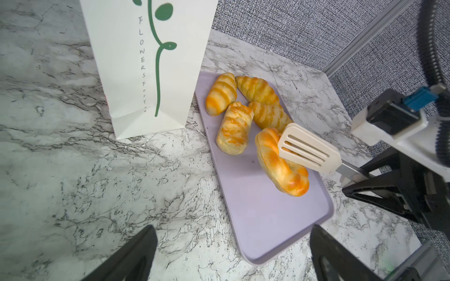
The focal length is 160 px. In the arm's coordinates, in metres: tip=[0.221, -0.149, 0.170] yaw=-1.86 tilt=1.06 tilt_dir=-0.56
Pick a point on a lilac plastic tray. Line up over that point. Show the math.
Lilac plastic tray: pixel (255, 219)
Spot straight below the gripper: (179, 240)
Error right in the picture ≈ 0.129 m
Error up in the picture ≈ 0.031 m
Picture right, in the arm's axes = (cos(yaw), sin(yaw)) = (cos(-1.86), sin(-1.86)) = (-0.285, -0.958)
Picture up, in the arm's axes = (-sin(yaw), cos(yaw)) = (0.958, -0.285)
Move = error right * picture right + error up * picture up = 0.129 * (-0.285, -0.958) + 0.031 * (0.958, -0.285) = (-0.007, -0.132) m
Goal = tip + move = (0.221, -0.149) + (-0.007, -0.132) = (0.214, -0.281) m
Distance to move = sqrt((-0.007)^2 + (-0.132)^2) = 0.132 m
Lined up before moving (within 0.02 m)? 0.132 >= 0.02, so no
